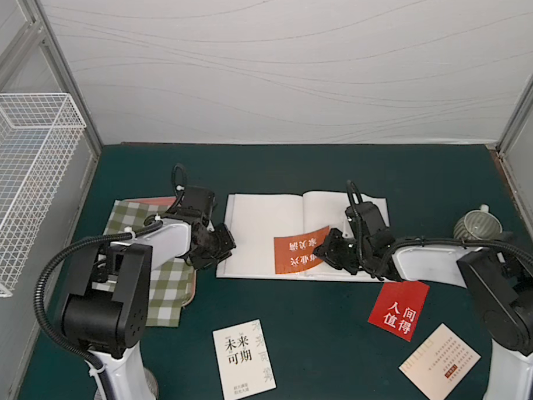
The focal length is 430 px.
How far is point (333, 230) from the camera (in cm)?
89.5
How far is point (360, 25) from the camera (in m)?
0.975
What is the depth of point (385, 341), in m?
0.888
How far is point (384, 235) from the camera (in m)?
0.798
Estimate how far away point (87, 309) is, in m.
0.513
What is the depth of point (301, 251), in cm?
100.6
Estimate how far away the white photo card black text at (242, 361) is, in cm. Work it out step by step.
Opposite edges: (233, 326), (251, 396)
Physical size ≈ 13.9 cm
Size in pixels = √((251 − 233)² + (396 − 326)²) = 72 px
Distance = focal length × physical size ÷ size in pixels = 430 × 13.9 ÷ 72 = 83.0 cm
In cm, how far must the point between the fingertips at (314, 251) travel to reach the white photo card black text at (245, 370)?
29.5
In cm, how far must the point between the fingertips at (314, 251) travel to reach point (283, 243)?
7.8
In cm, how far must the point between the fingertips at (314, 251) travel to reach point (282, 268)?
8.3
